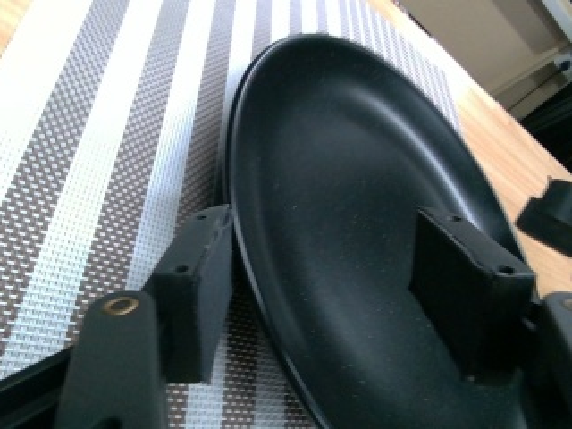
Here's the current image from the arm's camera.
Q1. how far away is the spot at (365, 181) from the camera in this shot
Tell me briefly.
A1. The depth is 19.8 cm.

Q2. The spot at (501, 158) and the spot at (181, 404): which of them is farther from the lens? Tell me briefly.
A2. I'd go with the spot at (501, 158).

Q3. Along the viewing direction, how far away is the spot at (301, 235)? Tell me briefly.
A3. It's 15.5 cm away.

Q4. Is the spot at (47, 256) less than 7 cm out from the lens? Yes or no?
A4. No.

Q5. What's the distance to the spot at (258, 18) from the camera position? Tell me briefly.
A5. I'd say 20.9 cm.

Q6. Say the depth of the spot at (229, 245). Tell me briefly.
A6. Somewhere near 9.0 cm.

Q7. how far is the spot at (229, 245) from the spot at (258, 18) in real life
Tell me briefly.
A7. I'd say 16.4 cm.

